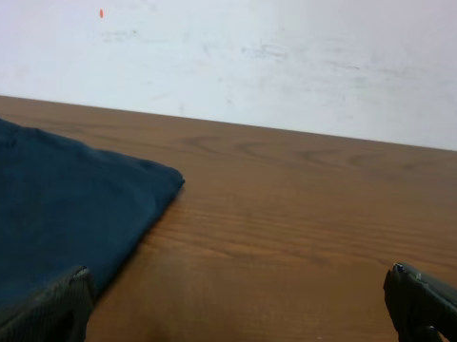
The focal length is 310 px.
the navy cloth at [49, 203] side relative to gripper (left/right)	Left.
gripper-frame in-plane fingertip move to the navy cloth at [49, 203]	Left: 19 centimeters, down: 10 centimeters.
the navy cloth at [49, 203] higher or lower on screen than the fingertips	Higher.
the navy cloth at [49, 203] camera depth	31 centimeters.
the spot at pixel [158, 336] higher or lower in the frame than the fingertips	Lower.
